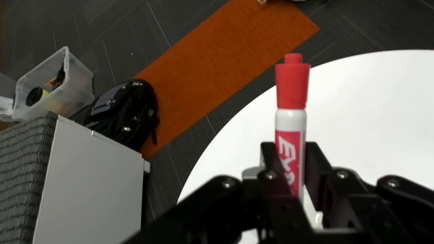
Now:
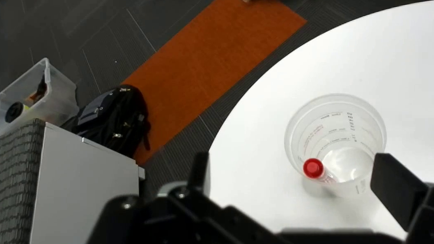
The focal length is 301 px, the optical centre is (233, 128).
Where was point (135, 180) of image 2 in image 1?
[140, 173]
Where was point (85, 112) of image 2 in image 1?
[99, 103]
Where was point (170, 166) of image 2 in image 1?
[174, 162]
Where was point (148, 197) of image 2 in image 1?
[152, 190]
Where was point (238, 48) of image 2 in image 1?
[249, 51]
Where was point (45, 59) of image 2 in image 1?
[66, 48]
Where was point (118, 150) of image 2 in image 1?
[126, 143]
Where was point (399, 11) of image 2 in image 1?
[379, 58]
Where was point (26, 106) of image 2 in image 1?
[45, 92]
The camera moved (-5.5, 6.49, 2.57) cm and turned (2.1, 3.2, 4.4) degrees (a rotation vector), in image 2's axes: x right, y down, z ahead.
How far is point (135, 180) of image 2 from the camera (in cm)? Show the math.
In image 1: (140, 173)
Lens distortion: small
Corrected for the turn = (140, 173) rotated by (-2.1, -3.2, -4.4) degrees = (125, 193)
Parallax in y = 193 - 180 = 13 px
Pixels from centre = 193 - 128 = 65 px
Depth = (focal length * move down - pixels from centre * move ahead) / parallax = (301 * 6.49 - 65 * 2.57) / 13 = (1953.49 - 167.05) / 13 = 1786.44 / 13 = 137.4 cm
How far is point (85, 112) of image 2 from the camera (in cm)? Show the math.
In image 1: (99, 103)
Lens distortion: small
Corrected for the turn = (99, 103) rotated by (-2.1, -3.2, -4.4) degrees = (77, 125)
Parallax in y = 125 - 112 = 13 px
Pixels from centre = 125 - 128 = -3 px
Depth = (focal length * move down - pixels from centre * move ahead) / parallax = (301 * 6.49 - (-3) * 2.57) / 13 = (1953.49 - (-7.71)) / 13 = 1961.2 / 13 = 150.9 cm
